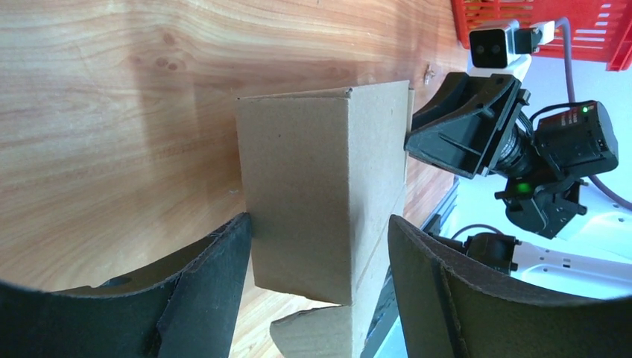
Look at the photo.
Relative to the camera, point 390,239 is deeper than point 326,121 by 2.4 cm.
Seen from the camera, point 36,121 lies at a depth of 10.8 cm.
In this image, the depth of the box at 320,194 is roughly 12.9 cm.
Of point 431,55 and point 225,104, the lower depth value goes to point 225,104.
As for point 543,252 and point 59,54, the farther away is point 543,252.
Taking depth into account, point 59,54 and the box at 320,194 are 10.5 cm apart.
